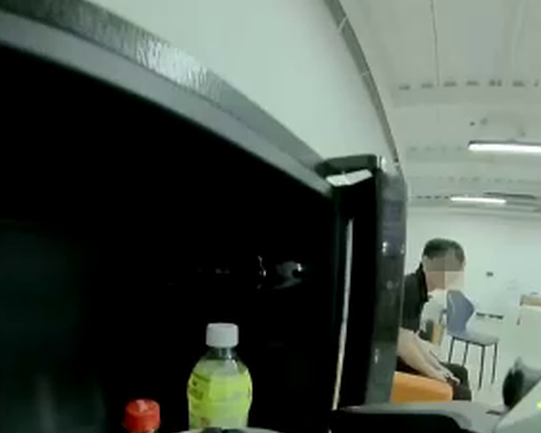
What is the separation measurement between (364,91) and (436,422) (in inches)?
123.23

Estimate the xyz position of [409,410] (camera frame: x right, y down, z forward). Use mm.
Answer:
(88, 110, 144)

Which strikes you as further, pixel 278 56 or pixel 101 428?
pixel 278 56

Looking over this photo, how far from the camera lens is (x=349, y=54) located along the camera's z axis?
2362mm

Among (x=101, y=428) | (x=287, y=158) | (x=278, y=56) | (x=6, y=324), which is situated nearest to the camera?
(x=287, y=158)

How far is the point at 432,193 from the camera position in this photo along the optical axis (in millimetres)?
6217

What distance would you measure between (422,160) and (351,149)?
11.337 feet

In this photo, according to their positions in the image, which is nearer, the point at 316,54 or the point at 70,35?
the point at 70,35

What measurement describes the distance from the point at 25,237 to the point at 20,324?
0.112 m

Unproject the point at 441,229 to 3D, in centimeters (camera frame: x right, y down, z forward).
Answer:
(394.6, 16.7, 646.5)

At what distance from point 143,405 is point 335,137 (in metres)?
1.830

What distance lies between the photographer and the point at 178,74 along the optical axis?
125mm

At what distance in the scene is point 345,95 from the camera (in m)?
2.109

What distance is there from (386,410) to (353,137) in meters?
2.271

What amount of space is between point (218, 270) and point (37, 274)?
240 mm

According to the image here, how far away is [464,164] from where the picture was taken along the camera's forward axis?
474.1cm

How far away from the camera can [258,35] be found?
1.038 m

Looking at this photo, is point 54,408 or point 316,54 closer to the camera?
point 54,408

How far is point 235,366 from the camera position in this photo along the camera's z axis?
0.240m

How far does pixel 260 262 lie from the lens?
0.890ft

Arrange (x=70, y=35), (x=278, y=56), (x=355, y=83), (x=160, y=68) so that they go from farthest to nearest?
(x=355, y=83), (x=278, y=56), (x=160, y=68), (x=70, y=35)

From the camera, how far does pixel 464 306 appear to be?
2.670m

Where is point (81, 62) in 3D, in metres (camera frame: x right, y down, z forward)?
(-0.062, -0.057, 0.087)
